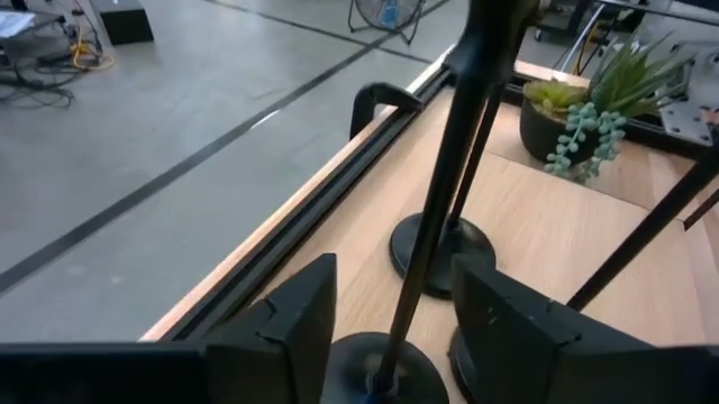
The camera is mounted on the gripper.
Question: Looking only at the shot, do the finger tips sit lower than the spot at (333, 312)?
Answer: no

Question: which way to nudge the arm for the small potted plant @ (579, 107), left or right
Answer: right

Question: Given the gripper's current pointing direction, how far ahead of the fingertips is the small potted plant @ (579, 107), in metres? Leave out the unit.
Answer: 0.285

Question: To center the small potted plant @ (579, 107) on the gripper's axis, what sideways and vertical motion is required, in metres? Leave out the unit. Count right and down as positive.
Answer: [0.210, -0.028]

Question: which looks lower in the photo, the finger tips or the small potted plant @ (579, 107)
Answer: the finger tips

